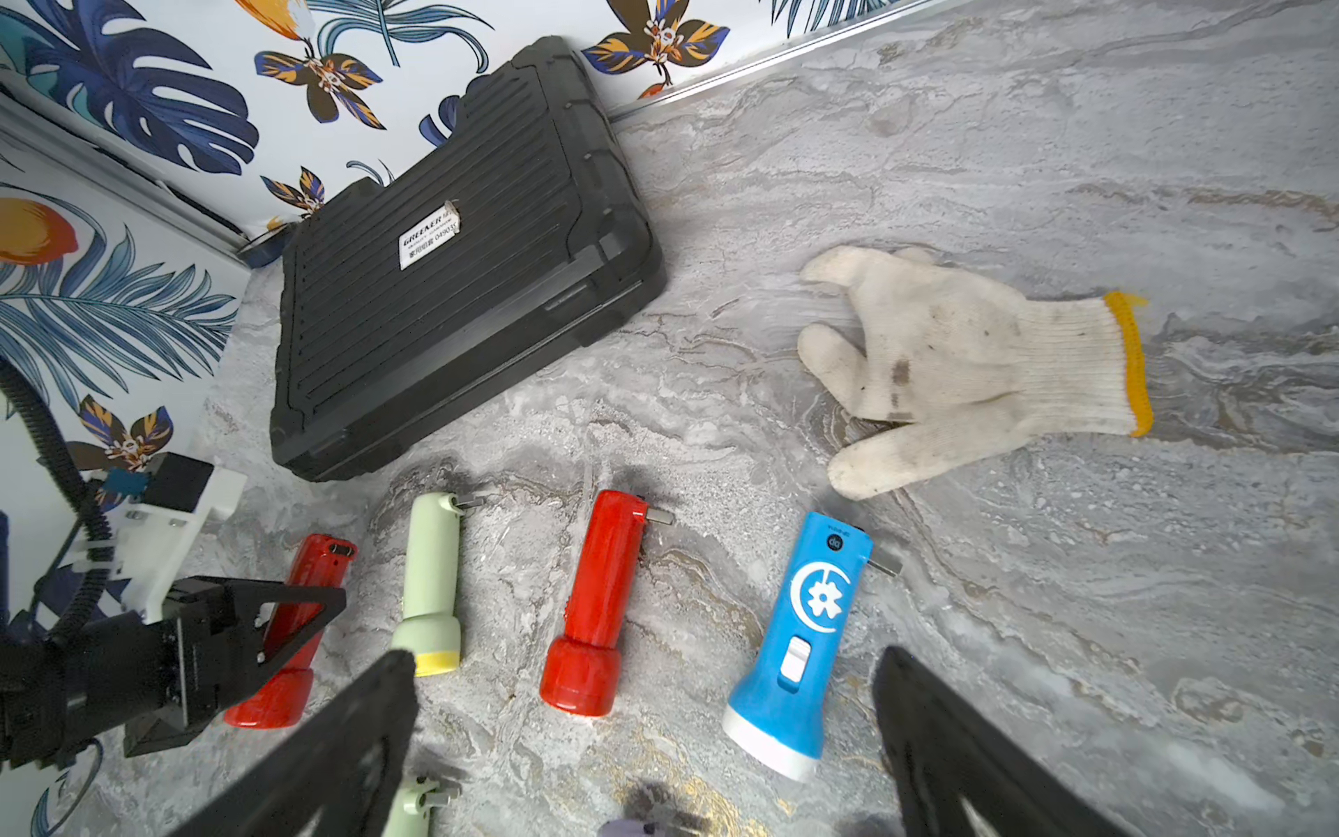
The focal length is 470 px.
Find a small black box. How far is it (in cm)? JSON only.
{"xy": [457, 274], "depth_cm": 37.8}
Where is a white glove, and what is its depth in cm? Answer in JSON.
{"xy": [992, 367], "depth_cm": 26.2}
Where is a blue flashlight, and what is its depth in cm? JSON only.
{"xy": [774, 710], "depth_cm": 22.9}
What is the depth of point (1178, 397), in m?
0.244
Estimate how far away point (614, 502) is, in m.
0.311
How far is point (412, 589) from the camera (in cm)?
34.5
